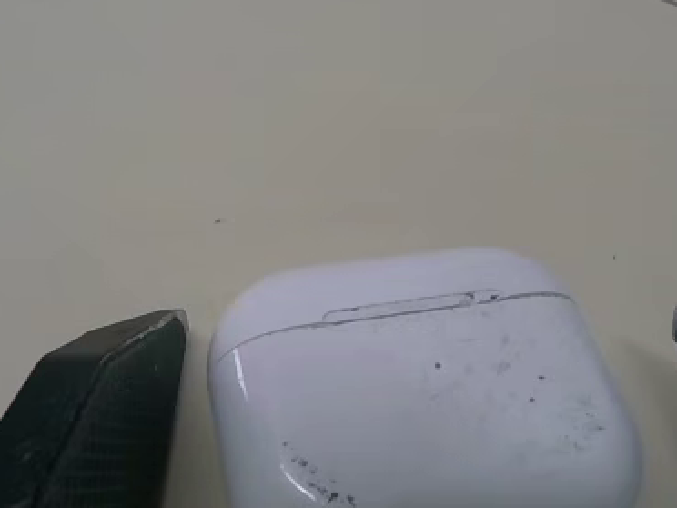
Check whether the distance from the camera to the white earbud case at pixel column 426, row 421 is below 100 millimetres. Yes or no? Yes.
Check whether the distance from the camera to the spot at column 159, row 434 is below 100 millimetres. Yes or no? Yes.
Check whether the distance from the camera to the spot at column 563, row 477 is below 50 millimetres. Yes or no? No.
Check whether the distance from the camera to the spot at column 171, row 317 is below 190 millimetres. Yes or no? Yes.
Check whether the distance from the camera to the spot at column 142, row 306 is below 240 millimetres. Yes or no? Yes.
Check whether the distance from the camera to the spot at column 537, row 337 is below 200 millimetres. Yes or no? Yes.
